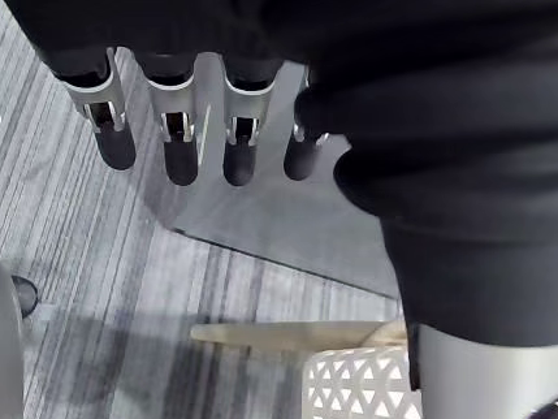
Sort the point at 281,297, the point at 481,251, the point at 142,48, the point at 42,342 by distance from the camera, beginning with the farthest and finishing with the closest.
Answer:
the point at 281,297 > the point at 42,342 > the point at 142,48 > the point at 481,251

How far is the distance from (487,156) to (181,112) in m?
0.132

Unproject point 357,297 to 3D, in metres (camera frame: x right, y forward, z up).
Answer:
(0.135, 0.687, -0.154)

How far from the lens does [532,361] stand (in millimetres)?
73

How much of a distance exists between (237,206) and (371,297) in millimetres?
317

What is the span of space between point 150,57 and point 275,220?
0.428 meters

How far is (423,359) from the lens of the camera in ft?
0.287

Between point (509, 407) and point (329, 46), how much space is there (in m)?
0.076

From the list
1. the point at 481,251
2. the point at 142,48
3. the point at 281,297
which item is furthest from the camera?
the point at 281,297

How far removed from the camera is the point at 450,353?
0.080 m

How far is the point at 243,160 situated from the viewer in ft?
0.570

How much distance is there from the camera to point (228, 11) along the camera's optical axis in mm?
73

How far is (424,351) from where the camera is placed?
8.6cm

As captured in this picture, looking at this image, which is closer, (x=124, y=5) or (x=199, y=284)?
(x=124, y=5)

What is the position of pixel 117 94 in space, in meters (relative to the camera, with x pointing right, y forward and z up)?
(-0.058, 0.140, 0.041)

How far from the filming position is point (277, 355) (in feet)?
1.969

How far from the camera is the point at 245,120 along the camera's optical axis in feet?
0.504

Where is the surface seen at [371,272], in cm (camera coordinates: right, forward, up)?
(15.7, 67.5, -10.8)

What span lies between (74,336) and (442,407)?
524 mm

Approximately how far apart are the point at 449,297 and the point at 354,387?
17.0cm

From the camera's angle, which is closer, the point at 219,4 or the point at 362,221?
the point at 219,4

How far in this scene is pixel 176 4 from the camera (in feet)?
0.253

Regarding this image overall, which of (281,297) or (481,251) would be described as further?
(281,297)
